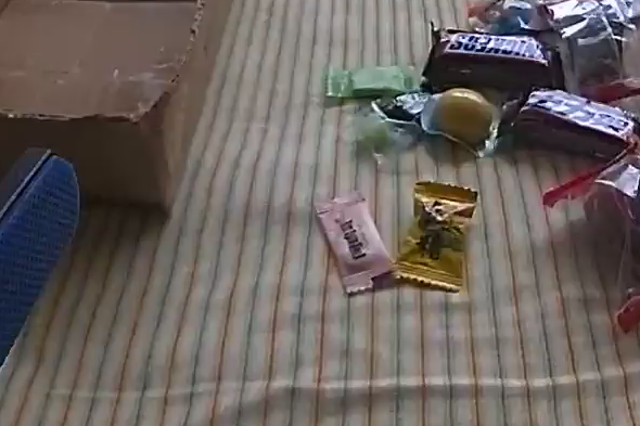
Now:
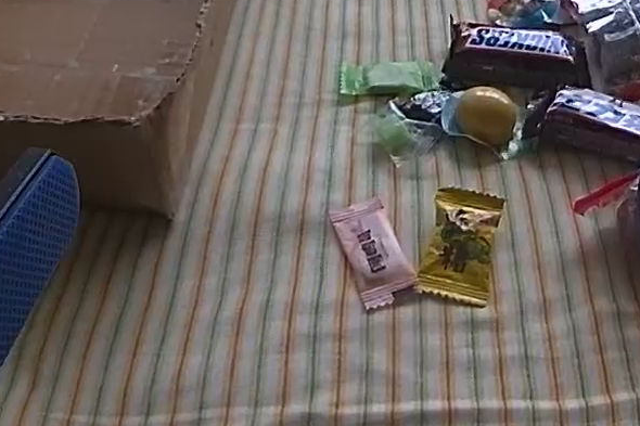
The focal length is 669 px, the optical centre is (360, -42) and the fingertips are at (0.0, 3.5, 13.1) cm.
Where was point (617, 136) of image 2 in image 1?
[586, 133]
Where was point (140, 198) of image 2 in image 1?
[138, 193]
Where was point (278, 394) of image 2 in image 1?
[264, 370]
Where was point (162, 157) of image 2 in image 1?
[158, 154]
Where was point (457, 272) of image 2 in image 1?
[432, 259]
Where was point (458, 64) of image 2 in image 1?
[437, 68]
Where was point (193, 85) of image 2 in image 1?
[188, 87]
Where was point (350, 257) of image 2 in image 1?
[333, 245]
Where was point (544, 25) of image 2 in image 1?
[520, 31]
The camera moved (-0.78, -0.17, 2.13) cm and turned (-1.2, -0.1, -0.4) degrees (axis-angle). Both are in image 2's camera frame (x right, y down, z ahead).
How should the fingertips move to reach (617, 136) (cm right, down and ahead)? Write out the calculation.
Match in image 1: (586, 133)
Lens distortion: too large to triangulate
Depth by eye ≈ 26.9 cm
Right of the camera ≈ 11.2 cm
Down from the camera ≈ 7.8 cm
From the fingertips = (right, down, depth) - fingertips = (11.2, 7.8, 26.9) - (0.0, 3.5, 13.1) = (11.2, 4.3, 13.8) cm
Would the fingertips close on that exact spot? no
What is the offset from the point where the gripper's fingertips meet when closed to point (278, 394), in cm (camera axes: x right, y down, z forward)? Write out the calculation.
Match in image 1: (264, 370)
Lens distortion: too large to triangulate
Depth by eye ≈ 18.7 cm
Right of the camera ≈ -2.7 cm
Down from the camera ≈ 14.5 cm
From the fingertips = (right, down, depth) - fingertips = (-2.7, 14.5, 18.7) - (0.0, 3.5, 13.1) = (-2.7, 11.0, 5.6) cm
Would the fingertips close on that exact spot? no
